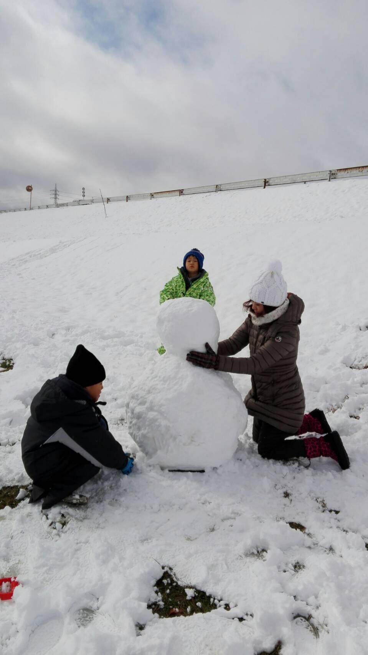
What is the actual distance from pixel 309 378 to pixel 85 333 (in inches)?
153

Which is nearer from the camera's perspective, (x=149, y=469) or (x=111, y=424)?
(x=149, y=469)

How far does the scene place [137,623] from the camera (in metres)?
1.84

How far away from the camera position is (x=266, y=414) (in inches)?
128

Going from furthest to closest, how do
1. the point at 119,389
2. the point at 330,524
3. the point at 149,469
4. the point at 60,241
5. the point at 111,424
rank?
the point at 60,241 → the point at 119,389 → the point at 111,424 → the point at 149,469 → the point at 330,524

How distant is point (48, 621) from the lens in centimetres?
182

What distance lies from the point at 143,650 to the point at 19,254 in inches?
602

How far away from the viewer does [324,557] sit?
221cm

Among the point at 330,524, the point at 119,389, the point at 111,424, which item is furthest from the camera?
the point at 119,389

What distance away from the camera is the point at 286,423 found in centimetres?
319

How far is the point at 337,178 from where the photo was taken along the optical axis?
624 inches

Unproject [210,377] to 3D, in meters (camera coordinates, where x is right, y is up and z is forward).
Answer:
(0.22, -0.42, 3.01)

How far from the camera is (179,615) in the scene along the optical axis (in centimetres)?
192

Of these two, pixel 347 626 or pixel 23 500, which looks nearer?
pixel 347 626

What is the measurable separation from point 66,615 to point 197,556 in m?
0.80

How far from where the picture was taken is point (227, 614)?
1.89 meters

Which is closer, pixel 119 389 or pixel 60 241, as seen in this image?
pixel 119 389

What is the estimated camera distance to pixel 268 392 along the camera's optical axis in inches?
129

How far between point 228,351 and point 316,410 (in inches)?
40.9

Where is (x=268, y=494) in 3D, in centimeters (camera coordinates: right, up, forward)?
(66, -131, 280)

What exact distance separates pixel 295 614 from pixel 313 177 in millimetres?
17812

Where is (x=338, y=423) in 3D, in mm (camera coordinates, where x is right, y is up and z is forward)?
(1602, -996, 3701)

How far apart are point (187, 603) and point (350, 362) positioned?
3.74 m
